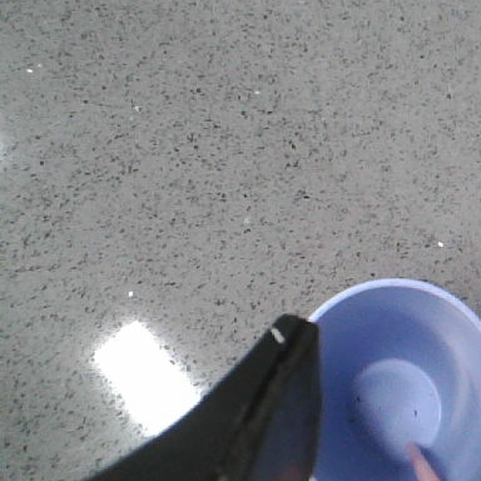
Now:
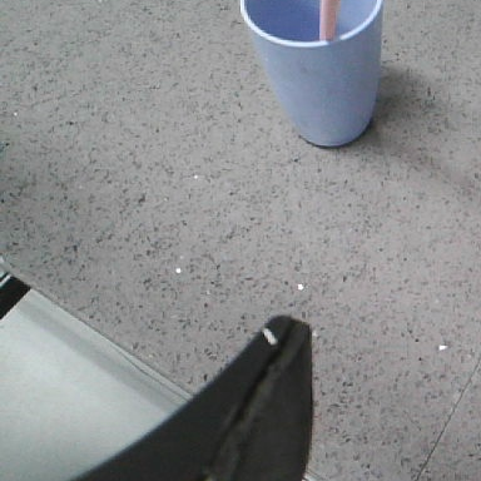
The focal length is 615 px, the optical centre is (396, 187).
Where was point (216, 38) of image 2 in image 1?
[270, 216]
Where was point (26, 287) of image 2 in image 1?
out of view
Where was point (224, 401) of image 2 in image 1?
on the gripper
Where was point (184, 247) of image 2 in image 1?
out of view
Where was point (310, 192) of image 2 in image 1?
out of view
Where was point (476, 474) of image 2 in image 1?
out of view
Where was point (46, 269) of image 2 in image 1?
out of view
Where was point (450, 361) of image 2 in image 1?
out of view
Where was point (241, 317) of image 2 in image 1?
out of view
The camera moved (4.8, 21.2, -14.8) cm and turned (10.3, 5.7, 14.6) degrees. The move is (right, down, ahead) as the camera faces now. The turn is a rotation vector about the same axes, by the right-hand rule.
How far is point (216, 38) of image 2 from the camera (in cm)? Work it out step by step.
Match in image 1: (270, 216)
Lens distortion: small
With the camera's turn undone = (270, 216) rotated by (-10.3, -5.7, -14.6) degrees = (227, 371)
Disparity in y = 371 - 38 = 333 px
Pixels from centre = 371 - 187 = 184 px
Depth = (focal length * move down - pixels from centre * move ahead) / disparity = (615 * 21.2 - 184 * (-14.8)) / 333 = (13038 - (-2723.2)) / 333 = 15761.2 / 333 = 47.3 cm
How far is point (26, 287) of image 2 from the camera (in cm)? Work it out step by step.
Match in image 1: out of view, so can't triangulate
Estimated depth: about 36.2 cm
